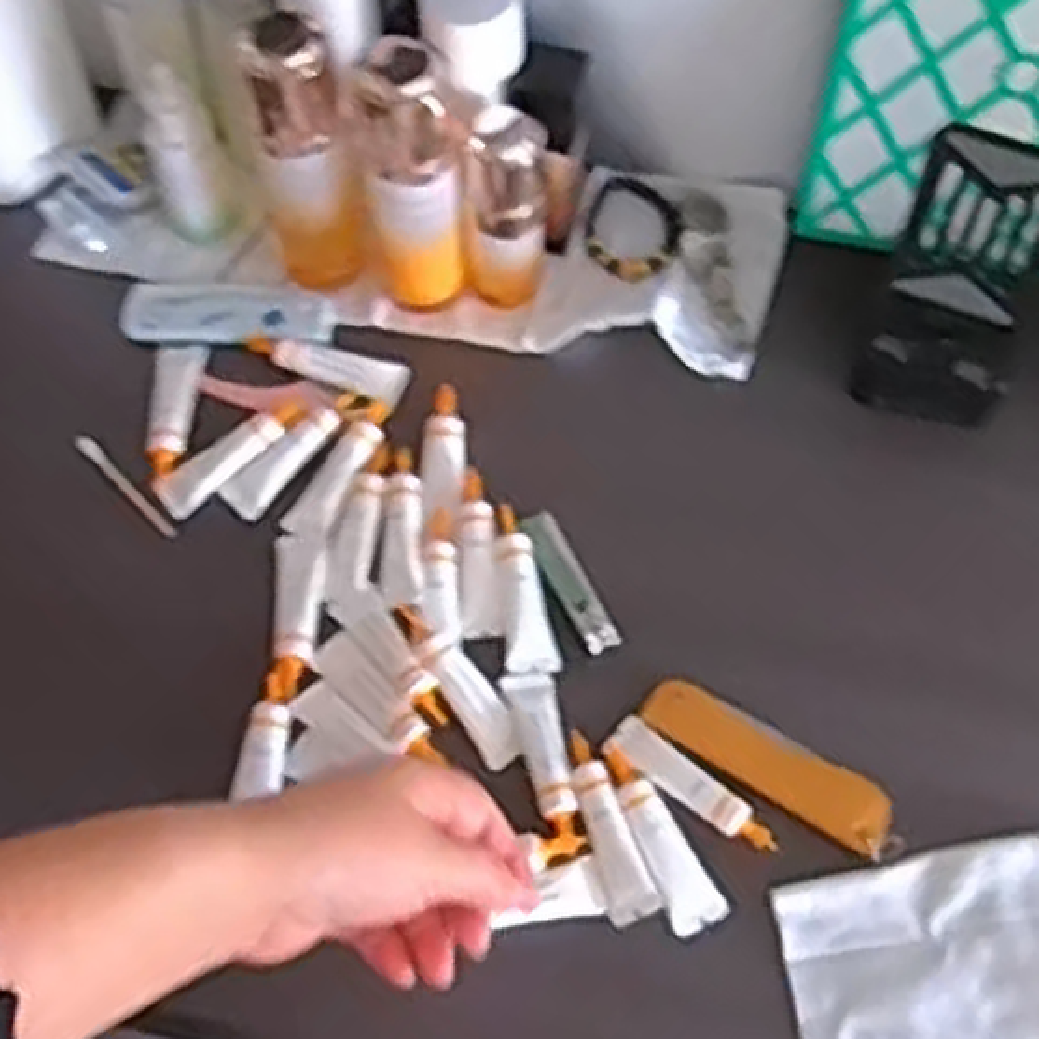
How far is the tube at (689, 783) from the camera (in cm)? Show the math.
Edges: (613, 731), (775, 844)
True size ≈ 8.6 cm
Apparent size = √((775 - 613)² + (844 - 731)²) = 198 px
Focal length ≈ 1440 px
Depth = focal length × true size / apparent size = 1440 × 8.6 / 198 = 62.5 cm
